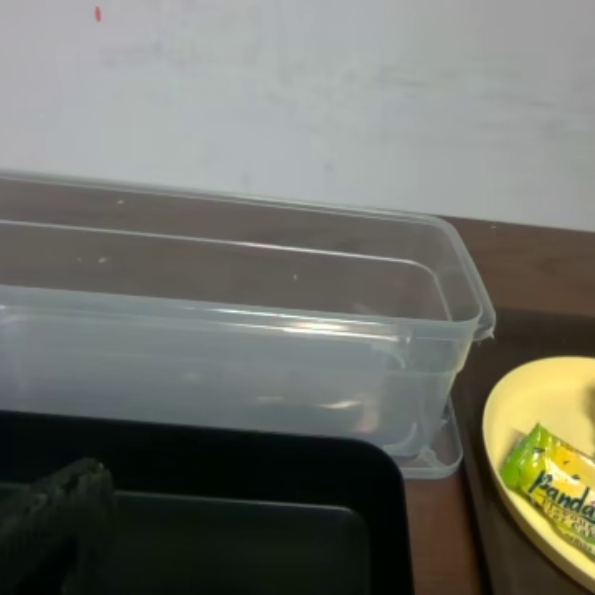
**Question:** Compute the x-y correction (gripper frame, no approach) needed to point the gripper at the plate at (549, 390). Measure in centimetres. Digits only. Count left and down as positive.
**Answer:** (-12.5, 14.9)

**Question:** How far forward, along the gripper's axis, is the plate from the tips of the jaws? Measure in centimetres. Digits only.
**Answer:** 23.6

